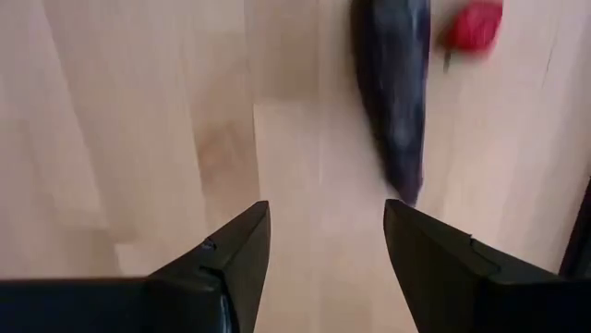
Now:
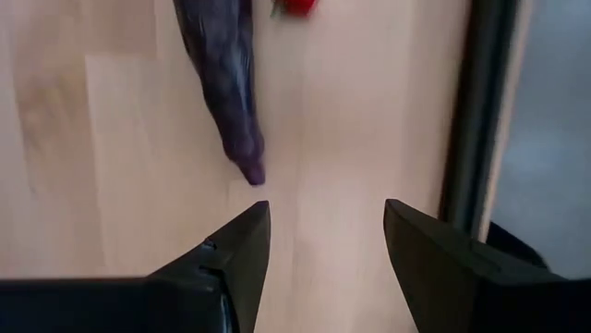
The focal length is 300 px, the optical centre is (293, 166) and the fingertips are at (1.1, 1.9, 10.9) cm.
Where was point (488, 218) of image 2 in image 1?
out of view
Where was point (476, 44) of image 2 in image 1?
out of view
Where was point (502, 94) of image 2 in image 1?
out of view
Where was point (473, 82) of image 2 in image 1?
out of view
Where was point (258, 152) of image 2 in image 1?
[417, 185]
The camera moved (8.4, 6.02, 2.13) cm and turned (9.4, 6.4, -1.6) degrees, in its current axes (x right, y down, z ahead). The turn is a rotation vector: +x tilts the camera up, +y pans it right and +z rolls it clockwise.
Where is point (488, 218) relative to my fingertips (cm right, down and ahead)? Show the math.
In image 1: out of view, so can't triangulate
Estimated depth: about 20.8 cm
Right of the camera: about 13.7 cm
Down from the camera: about 3.6 cm
From the fingertips = (right, down, depth) - fingertips = (13.7, 3.6, 20.8) - (1.1, 1.9, 10.9) = (12.6, 1.7, 9.9) cm
If I closed now, would that point be between the fingertips? no
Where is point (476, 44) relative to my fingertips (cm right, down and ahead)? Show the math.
In image 1: out of view, so can't triangulate
Estimated depth: about 17.8 cm
Right of the camera: about 11.0 cm
Down from the camera: about -7.3 cm
From the fingertips = (right, down, depth) - fingertips = (11.0, -7.3, 17.8) - (1.1, 1.9, 10.9) = (9.9, -9.2, 6.9) cm
If I closed now, would that point be between the fingertips? no
